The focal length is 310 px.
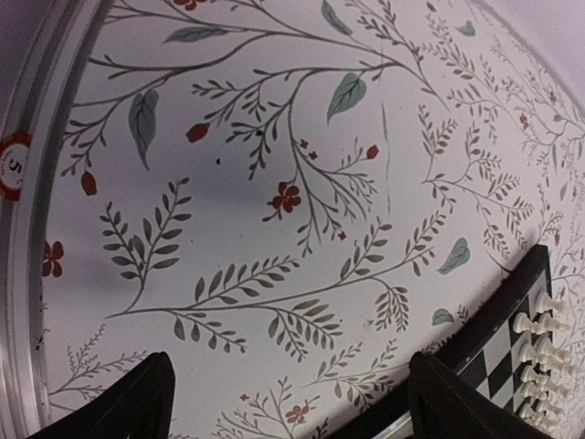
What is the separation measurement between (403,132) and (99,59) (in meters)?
0.157

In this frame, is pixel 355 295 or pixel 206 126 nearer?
pixel 206 126

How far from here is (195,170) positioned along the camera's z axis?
125 mm

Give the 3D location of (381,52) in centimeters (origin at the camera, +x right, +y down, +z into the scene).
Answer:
(5.1, -9.1, 15.4)

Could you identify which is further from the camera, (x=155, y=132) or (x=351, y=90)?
(x=351, y=90)

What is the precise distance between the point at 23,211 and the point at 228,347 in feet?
0.362

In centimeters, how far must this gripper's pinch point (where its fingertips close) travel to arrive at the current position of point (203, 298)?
5.3

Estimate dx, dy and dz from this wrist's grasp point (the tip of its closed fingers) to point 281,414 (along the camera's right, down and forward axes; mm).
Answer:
(-5, 53, 48)

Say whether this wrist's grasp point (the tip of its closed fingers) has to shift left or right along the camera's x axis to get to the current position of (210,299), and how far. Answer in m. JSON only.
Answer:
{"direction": "left", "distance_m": 0.035}

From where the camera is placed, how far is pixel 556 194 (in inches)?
9.08

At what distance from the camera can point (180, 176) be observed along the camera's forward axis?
0.403 ft

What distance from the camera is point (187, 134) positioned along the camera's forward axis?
12.3cm

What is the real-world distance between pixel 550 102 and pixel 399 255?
25.9 cm

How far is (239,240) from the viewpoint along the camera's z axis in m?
0.132

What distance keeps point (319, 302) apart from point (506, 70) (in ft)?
0.784

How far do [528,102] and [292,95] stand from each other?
0.750ft

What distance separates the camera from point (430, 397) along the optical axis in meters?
0.075

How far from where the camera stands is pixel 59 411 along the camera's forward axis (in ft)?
0.338

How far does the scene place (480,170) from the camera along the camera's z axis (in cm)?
18.3

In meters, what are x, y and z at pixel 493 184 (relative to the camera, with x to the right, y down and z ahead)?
(0.144, -0.022, 0.189)

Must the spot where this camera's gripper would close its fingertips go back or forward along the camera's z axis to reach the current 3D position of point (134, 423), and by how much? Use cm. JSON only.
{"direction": "back", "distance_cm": 2.8}

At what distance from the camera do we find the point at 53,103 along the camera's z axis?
0.335ft

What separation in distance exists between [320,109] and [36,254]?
146 millimetres

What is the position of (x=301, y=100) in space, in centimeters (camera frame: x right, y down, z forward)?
(0.5, -5.4, 13.9)
